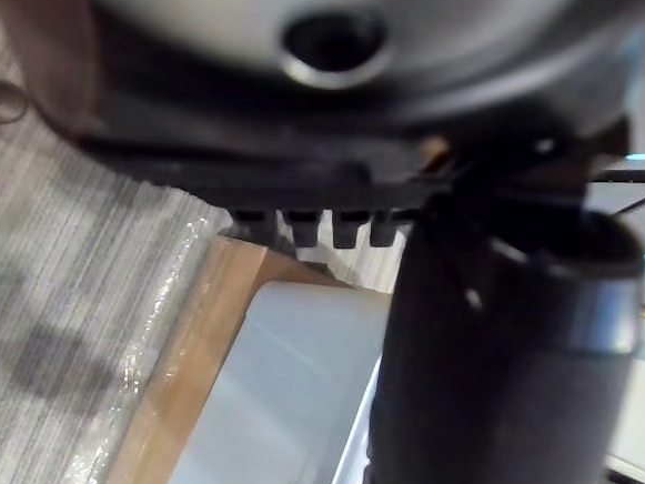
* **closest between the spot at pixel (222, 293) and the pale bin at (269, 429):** pale bin at (269, 429)
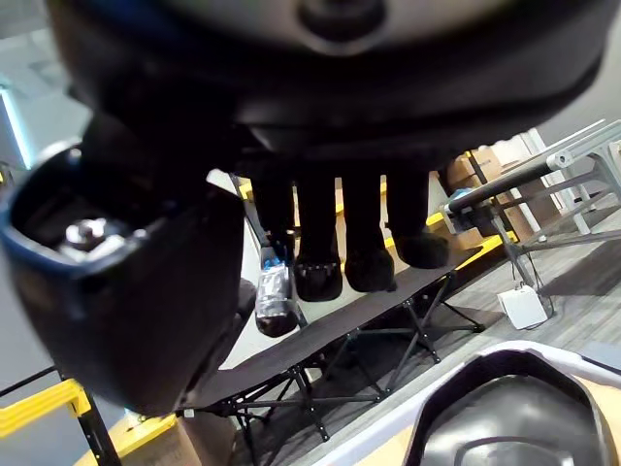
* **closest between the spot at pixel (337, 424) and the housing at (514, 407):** housing at (514, 407)
